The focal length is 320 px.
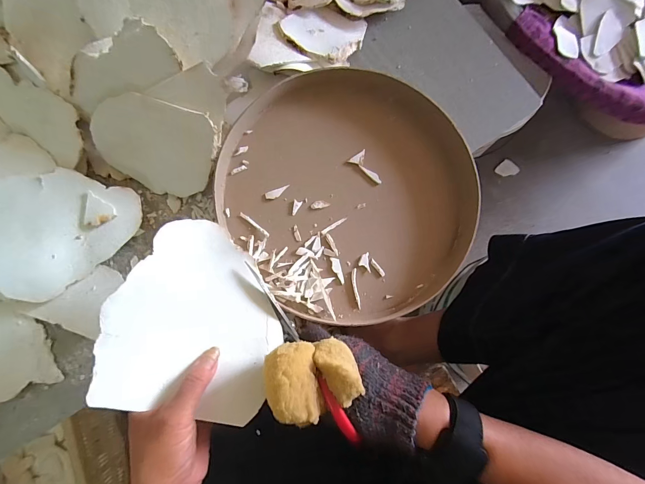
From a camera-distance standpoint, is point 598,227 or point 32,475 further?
point 32,475

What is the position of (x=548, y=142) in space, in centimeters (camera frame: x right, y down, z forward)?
(70.8, -31.2, 101.5)

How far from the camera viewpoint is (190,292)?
30.0cm

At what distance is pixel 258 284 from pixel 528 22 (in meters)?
0.764

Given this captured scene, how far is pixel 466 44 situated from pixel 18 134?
0.595 m

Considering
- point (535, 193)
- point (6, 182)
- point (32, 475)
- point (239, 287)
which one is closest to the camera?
point (239, 287)

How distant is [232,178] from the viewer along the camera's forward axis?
15.58 inches

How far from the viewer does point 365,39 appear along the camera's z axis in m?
0.462

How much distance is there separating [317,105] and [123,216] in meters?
0.271

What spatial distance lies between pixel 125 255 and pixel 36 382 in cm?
16.3

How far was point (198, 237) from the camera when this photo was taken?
31.4cm

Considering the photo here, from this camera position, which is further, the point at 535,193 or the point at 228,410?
the point at 535,193

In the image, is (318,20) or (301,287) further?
(318,20)

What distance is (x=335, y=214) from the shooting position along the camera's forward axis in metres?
0.407

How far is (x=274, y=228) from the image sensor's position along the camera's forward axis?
15.52 inches

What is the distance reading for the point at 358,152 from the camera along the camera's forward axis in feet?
1.370

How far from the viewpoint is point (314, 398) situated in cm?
25.7

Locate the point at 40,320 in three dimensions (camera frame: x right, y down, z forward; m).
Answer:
(-0.324, 0.091, 0.373)

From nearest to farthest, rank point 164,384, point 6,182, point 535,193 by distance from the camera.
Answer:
point 164,384 → point 6,182 → point 535,193

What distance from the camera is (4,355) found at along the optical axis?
357mm

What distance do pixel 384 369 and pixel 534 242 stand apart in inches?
9.77

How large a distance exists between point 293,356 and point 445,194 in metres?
0.282

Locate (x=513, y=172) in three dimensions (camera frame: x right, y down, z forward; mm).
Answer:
(559, -205, 950)
